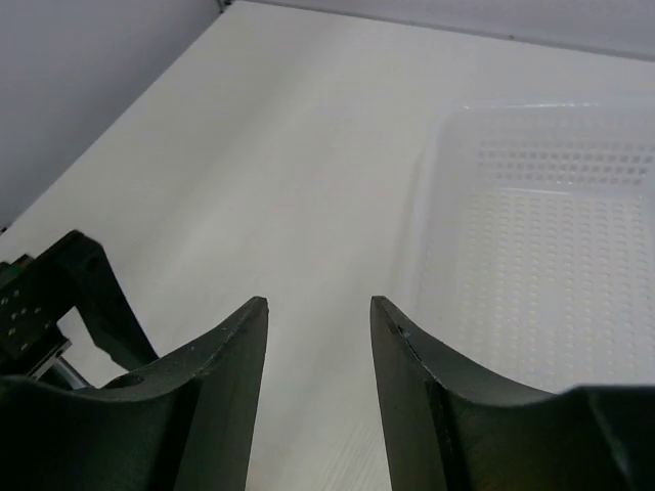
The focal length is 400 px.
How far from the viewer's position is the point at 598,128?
1.256ft

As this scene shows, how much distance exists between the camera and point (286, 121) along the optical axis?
0.614 metres

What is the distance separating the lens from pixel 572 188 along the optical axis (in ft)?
1.430

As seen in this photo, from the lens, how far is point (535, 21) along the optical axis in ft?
1.866

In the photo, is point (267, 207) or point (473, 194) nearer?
point (473, 194)

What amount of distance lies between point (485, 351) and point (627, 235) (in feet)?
0.628

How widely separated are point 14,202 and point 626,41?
994 millimetres

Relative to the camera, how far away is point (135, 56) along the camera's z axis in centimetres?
78.6

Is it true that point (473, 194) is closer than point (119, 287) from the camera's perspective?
No

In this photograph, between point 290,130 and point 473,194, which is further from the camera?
point 290,130

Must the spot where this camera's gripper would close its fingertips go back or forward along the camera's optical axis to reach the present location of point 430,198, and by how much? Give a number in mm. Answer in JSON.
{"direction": "forward", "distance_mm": 221}

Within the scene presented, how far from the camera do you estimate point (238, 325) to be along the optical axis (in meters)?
0.108

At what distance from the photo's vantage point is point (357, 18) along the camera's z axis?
70.1cm

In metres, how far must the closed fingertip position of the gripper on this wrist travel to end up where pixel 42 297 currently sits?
0.154

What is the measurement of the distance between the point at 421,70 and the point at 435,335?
0.409 meters

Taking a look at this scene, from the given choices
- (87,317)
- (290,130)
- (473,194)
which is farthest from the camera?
(290,130)

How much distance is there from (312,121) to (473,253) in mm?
313

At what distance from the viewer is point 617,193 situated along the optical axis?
42.3cm

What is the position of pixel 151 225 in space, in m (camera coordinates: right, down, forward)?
(-0.251, -0.033, 0.572)

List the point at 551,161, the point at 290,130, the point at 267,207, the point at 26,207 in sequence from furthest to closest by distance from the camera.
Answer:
the point at 26,207, the point at 290,130, the point at 267,207, the point at 551,161

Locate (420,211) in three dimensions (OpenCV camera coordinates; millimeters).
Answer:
(83, -34, 361)

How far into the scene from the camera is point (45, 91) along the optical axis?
0.685 m

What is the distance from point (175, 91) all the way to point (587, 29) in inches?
25.89

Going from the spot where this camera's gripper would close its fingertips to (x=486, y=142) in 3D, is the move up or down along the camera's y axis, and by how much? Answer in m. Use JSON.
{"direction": "up", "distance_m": 0.134}

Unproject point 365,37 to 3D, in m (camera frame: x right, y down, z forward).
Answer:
(0.065, -0.356, 0.670)

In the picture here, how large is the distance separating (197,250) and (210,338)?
45.4cm

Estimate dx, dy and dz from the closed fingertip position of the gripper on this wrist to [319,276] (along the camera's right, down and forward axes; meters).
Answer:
(-0.005, 0.012, 0.319)
